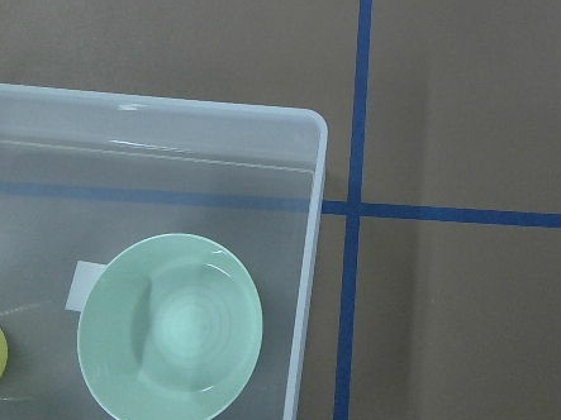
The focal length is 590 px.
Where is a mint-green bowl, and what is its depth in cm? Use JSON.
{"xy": [170, 325], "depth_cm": 41.4}
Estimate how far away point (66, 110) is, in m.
0.392
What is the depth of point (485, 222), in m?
0.420
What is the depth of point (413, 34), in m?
0.465
